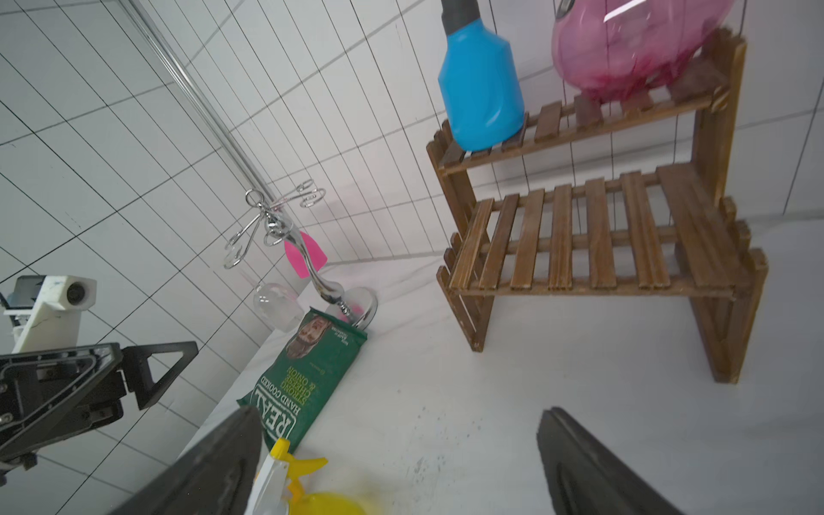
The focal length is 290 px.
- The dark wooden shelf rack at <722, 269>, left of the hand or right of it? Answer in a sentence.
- Aligning the TCP with the dark wooden shelf rack at <722, 269> requires a shift to the right.
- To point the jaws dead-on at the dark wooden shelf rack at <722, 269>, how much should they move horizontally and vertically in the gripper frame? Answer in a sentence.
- In the gripper's own frame, pointing the fingers straight at the dark wooden shelf rack at <722, 269> calls for a shift of 0.293 m right and 0.038 m down.
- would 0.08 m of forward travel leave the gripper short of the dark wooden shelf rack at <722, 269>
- Yes.
